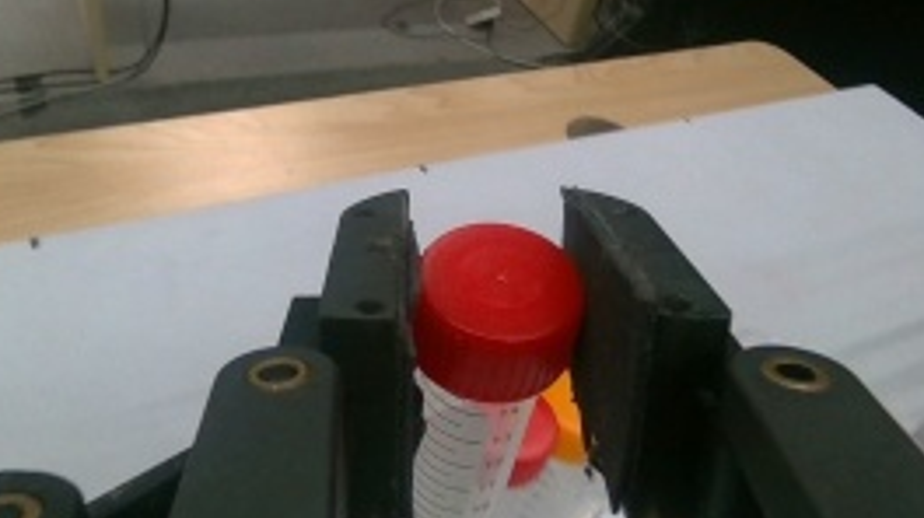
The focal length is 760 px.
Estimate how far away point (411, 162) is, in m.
0.462
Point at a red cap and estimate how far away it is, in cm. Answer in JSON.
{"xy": [498, 309], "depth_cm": 9.7}
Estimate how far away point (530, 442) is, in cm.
16.0
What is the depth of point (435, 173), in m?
0.424
